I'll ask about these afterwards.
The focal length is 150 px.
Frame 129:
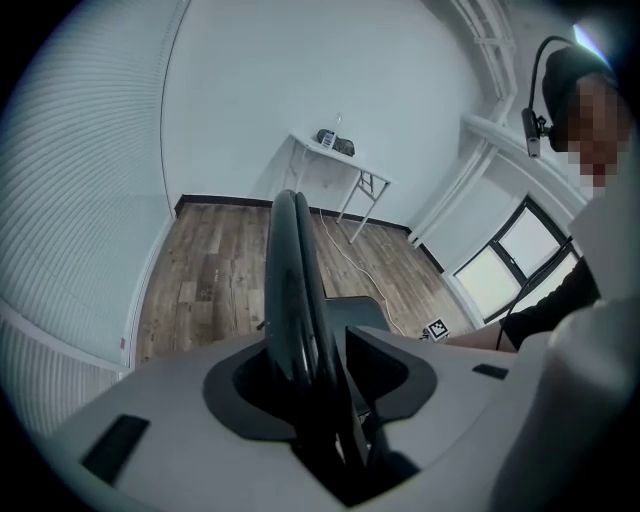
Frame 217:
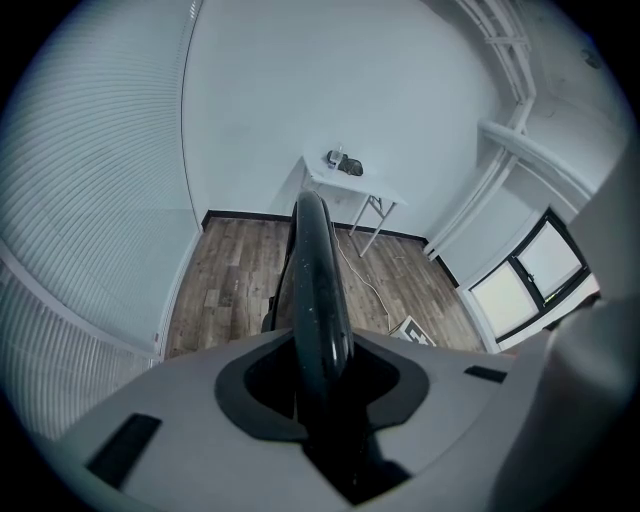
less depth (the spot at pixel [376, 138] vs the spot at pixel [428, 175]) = spot at pixel [376, 138]
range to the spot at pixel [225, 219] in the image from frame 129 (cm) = 117
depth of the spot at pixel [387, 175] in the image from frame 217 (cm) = 143
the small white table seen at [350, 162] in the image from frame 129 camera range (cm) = 82
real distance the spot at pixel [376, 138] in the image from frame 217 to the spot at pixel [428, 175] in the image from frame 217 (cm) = 87
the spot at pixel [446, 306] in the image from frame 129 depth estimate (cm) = 151
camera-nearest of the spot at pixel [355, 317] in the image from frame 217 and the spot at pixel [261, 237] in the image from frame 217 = spot at pixel [355, 317] in the image from frame 217
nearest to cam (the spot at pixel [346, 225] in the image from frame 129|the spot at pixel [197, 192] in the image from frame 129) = spot at pixel [197, 192] in the image from frame 129
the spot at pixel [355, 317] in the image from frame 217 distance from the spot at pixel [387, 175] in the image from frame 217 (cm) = 146
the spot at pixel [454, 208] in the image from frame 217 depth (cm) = 191
